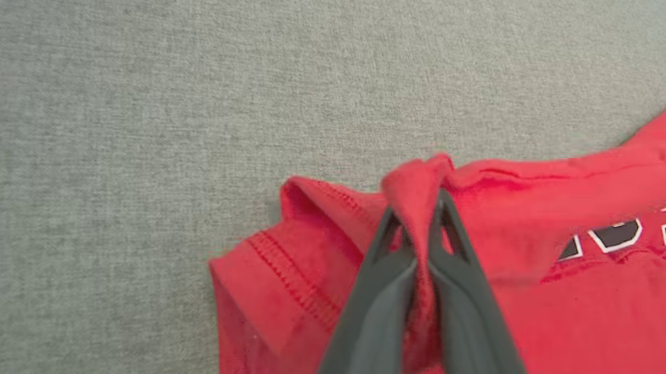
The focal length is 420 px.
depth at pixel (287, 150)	6.6 in
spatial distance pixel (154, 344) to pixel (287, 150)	3.1 in
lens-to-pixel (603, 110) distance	9.3 in
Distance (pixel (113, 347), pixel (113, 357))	0.1 in
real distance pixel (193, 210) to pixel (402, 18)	5.5 in
